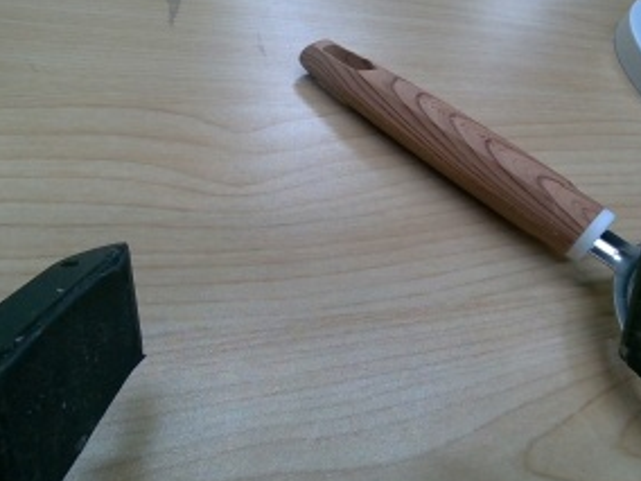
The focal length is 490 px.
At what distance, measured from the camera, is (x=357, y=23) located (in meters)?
0.226

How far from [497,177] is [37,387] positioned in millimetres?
133

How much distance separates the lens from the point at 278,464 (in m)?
0.103

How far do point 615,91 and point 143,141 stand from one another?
213 millimetres

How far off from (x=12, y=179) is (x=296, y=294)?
0.086 metres

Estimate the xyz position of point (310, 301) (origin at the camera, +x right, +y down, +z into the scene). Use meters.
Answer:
(-0.003, 0.016, 0.129)

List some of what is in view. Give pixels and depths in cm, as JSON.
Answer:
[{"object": "ladle handle", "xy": [454, 145], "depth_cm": 15.7}]

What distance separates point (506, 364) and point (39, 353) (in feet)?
0.356

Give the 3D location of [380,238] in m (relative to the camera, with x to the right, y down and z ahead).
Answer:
(0.018, -0.001, 0.147)

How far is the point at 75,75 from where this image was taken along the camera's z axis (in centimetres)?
17.0

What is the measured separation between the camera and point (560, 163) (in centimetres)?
18.6

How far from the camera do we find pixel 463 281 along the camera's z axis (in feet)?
0.465

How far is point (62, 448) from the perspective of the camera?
0.219 feet

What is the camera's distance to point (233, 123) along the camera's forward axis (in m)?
0.168

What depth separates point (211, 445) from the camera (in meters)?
0.103

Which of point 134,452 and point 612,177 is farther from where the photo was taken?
point 612,177

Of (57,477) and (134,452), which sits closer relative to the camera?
(57,477)

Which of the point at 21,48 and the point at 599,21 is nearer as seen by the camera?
the point at 21,48
